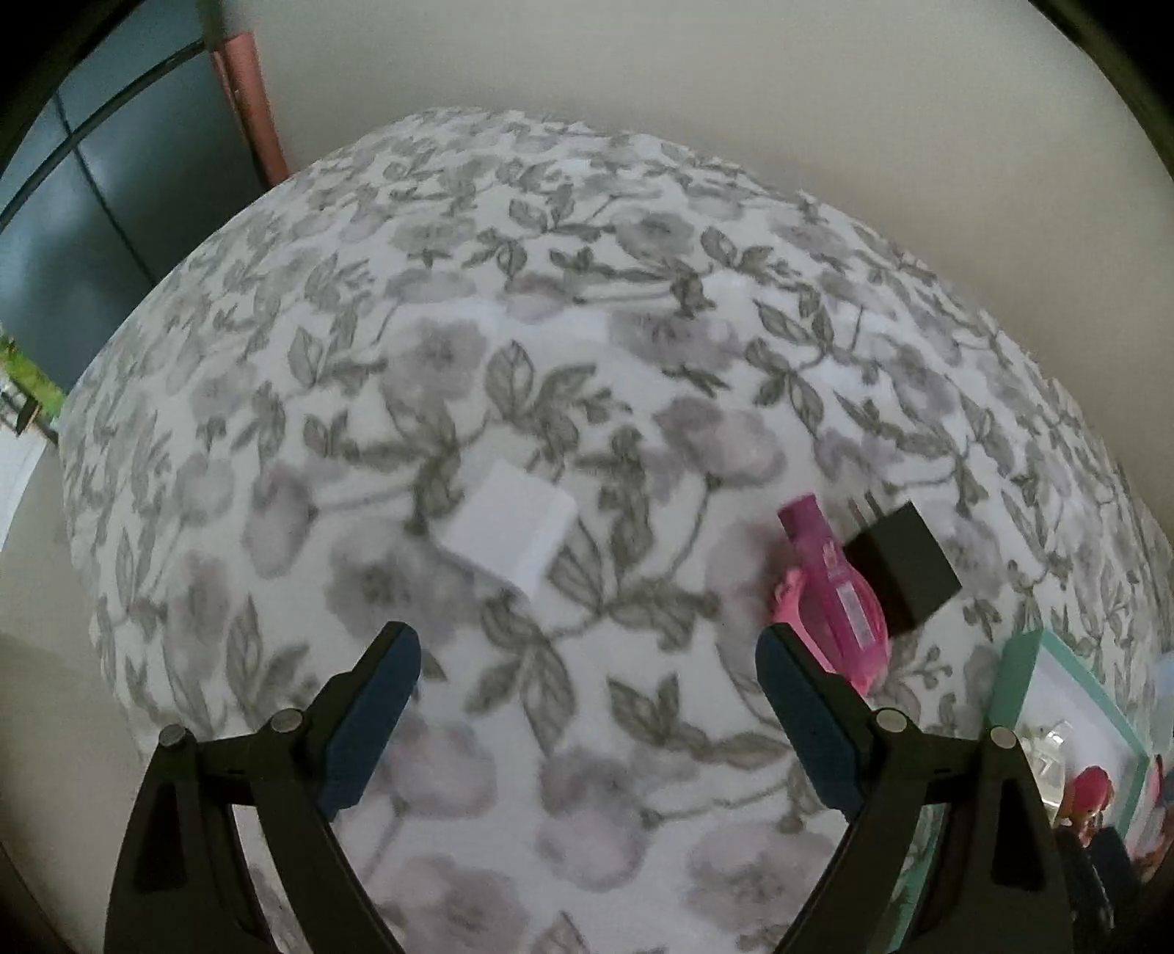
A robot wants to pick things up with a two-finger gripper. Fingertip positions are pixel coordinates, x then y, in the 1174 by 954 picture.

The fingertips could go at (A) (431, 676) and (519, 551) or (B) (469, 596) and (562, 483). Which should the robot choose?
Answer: B

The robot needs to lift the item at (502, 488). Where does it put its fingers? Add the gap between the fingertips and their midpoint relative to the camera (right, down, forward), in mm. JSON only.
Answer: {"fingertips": [[455, 505], [580, 570]], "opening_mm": 62, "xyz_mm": [-29, 14, 186]}

